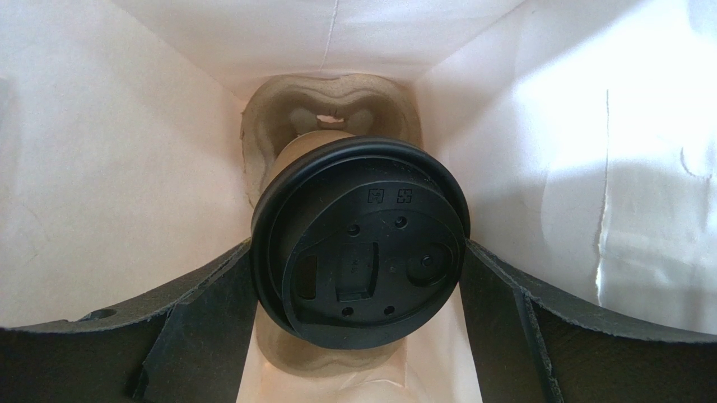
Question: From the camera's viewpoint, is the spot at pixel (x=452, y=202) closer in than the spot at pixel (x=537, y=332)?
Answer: no

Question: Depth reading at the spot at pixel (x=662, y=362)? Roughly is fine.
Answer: 5 centimetres

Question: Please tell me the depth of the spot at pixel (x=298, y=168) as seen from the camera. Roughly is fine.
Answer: 12 centimetres

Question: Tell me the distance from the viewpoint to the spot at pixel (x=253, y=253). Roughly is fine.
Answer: 13 centimetres

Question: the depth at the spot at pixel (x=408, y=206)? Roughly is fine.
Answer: 12 centimetres

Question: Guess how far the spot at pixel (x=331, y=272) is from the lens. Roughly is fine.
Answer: 12 centimetres

